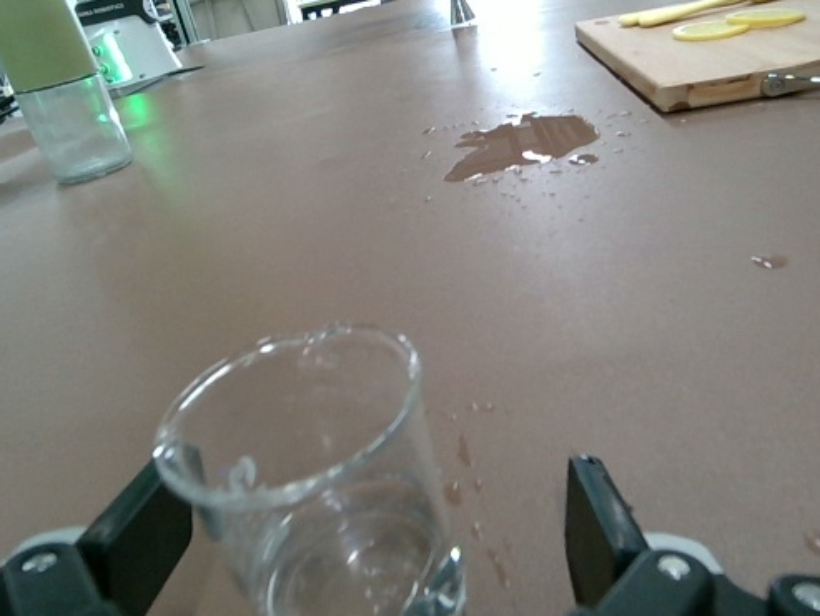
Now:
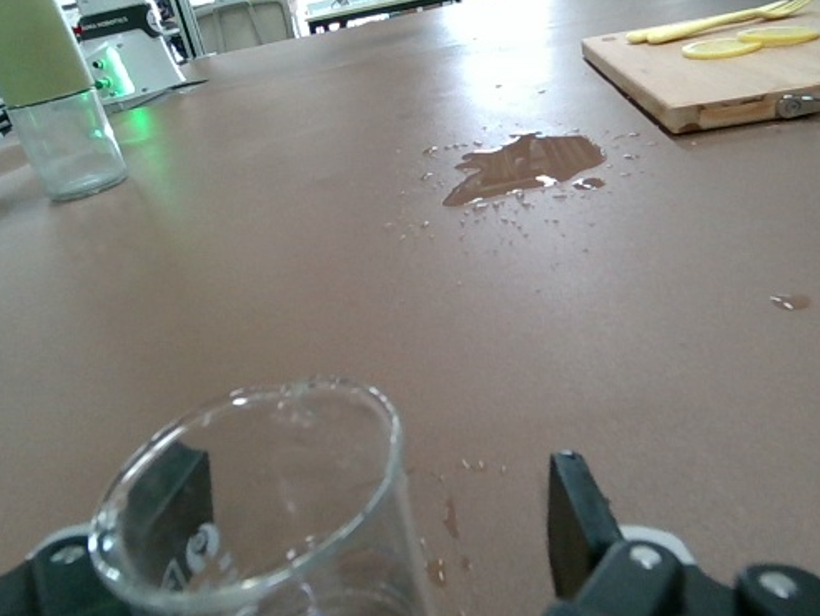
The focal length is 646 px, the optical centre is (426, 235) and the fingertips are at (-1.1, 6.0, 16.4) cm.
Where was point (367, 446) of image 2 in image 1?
[386, 383]
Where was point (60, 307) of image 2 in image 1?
[79, 281]
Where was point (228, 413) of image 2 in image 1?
[257, 359]
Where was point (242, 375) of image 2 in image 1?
[263, 333]
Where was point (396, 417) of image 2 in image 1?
[414, 354]
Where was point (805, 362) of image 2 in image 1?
[781, 312]
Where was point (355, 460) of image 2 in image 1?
[375, 395]
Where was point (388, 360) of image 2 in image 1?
[400, 319]
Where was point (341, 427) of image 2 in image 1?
[362, 367]
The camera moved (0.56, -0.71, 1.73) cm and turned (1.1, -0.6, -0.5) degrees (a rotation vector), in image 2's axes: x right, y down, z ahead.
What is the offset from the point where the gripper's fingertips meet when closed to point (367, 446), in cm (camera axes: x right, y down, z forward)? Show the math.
In image 1: (386, 383)
Lens distortion: small
With the camera's turn undone = (386, 383) rotated by (-1.1, 0.6, 0.5) degrees = (391, 396)
Parallax in y = 396 - 446 = -50 px
Pixels from centre = 396 - 235 = 161 px
Depth = (focal length × move down - pixels from centre × move ahead) / parallax = (646 × (-0.71) - 161 × 1.73) / (-50) = (-458.66 - 278.53) / (-50) = -737.19 / (-50) = 14.7 cm
Right of the camera = (x - centre x) × depth / focal length = (367 - 426) × 14.7 / 646 = -1.3 cm
Down from the camera = (y - centre y) × depth / focal length = (446 - 235) × 14.7 / 646 = 4.8 cm
Offset = (right, down, depth) - fingertips = (-1.3, 4.8, 14.7) - (-1.1, 6.0, 16.4) = (-0.2, -1.2, -1.7) cm
Between the fingers? maybe
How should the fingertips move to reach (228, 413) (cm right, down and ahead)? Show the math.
In image 1: (257, 359)
Lens distortion: small
With the camera's turn undone = (257, 359) rotated by (-1.1, 0.6, 0.5) degrees = (262, 370)
Parallax in y = 370 - 413 = -43 px
Pixels from centre = 370 - 235 = 135 px
Depth = (focal length × move down - pixels from centre × move ahead) / parallax = (646 × (-0.71) - 135 × 1.73) / (-43) = (-458.66 - 233.55) / (-43) = -692.21 / (-43) = 16.1 cm
Right of the camera = (x - centre x) × depth / focal length = (228 - 426) × 16.1 / 646 = -4.9 cm
Down from the camera = (y - centre y) × depth / focal length = (413 - 235) × 16.1 / 646 = 4.4 cm
Offset = (right, down, depth) - fingertips = (-4.9, 4.4, 16.1) - (-1.1, 6.0, 16.4) = (-3.8, -1.6, -0.3) cm
Between the fingers? maybe
